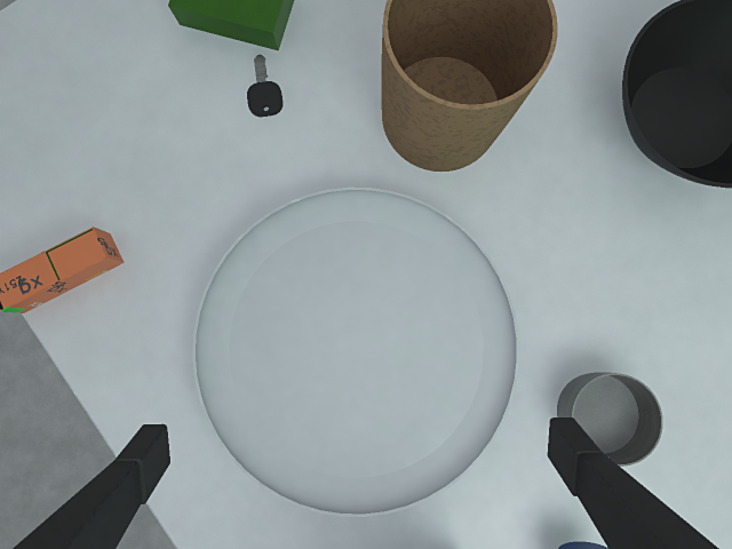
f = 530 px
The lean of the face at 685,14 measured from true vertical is 25 deg.
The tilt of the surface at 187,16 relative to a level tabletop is 89 deg.
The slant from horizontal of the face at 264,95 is 0 deg.
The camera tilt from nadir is 7 deg.
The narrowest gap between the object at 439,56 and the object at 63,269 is 198 millimeters.
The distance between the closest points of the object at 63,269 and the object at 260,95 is 127 millimeters.
